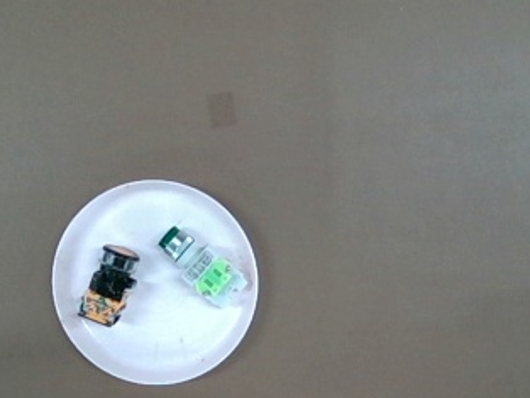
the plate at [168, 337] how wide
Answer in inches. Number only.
7.3
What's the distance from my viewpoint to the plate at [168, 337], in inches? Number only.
24.0
